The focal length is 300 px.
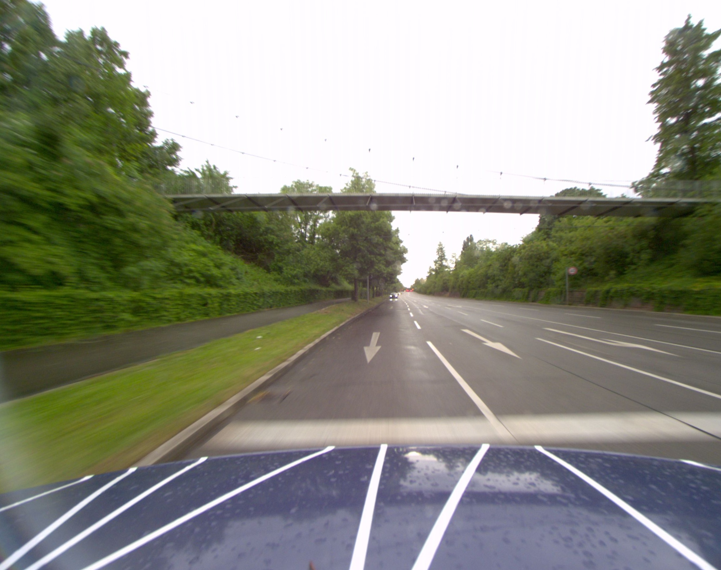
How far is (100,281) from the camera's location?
10231mm

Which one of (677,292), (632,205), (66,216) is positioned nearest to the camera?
(66,216)

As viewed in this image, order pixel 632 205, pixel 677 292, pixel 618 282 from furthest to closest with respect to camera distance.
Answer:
1. pixel 618 282
2. pixel 632 205
3. pixel 677 292

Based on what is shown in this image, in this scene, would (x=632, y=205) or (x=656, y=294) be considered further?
(x=632, y=205)

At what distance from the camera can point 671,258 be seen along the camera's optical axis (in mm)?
18016

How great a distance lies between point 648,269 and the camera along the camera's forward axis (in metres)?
17.6

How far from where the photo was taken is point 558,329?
37.2 feet

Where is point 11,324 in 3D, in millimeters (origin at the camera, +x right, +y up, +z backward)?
(-7714, -893, -7346)

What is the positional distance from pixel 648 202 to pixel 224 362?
22393 millimetres

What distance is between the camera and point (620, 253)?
19.4 m

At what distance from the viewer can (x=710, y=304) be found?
1222 cm

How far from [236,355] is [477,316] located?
46.7 ft

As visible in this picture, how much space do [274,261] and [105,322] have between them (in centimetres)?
1901

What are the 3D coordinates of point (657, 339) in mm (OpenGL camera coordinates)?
(9487, -1741, -8776)

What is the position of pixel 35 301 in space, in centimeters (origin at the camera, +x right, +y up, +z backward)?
(-776, -41, -790)

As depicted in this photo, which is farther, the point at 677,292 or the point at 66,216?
the point at 677,292

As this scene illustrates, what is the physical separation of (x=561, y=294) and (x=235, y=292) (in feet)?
80.7

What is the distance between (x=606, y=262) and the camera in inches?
799

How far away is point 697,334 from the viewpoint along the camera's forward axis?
9341mm

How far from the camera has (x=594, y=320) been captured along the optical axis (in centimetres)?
1429

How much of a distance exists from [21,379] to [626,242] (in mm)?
28392

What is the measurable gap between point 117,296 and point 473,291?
155 feet

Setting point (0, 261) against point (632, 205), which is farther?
point (632, 205)
